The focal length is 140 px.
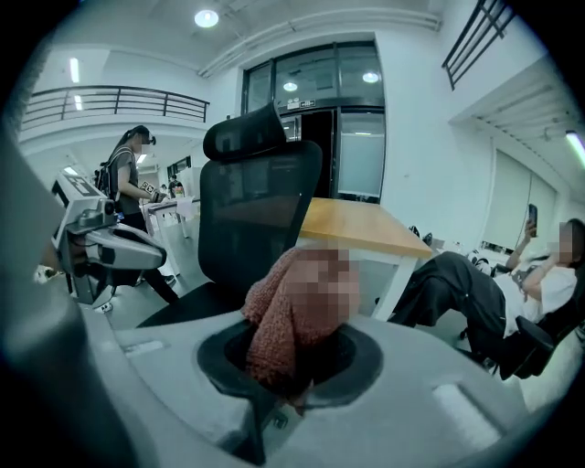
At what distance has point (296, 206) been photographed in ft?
1.12

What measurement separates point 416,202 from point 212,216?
2827 mm

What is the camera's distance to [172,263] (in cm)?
116.8

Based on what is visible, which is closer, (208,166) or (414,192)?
(208,166)

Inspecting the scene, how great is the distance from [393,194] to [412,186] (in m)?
0.36

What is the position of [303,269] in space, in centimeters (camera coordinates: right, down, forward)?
(0.6, 2.1, 8.7)

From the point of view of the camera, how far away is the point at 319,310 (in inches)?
2.91

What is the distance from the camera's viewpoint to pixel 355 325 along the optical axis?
0.07 m

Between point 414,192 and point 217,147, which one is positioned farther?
point 414,192

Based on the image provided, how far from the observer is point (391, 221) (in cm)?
55.9

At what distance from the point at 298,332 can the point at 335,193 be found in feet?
9.66

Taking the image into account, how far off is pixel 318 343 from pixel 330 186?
3.05 m

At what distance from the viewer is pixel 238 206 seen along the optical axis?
0.42 meters

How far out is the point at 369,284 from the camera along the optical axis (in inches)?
48.35

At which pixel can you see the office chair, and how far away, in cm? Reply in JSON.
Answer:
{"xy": [260, 211], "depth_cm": 39.0}

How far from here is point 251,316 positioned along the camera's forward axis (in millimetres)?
79

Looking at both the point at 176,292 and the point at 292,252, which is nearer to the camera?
the point at 292,252

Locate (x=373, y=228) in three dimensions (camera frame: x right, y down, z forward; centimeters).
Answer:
(27.9, -3.2, 44.8)

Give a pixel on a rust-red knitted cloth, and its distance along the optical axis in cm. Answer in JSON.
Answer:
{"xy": [271, 329], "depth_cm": 6.8}
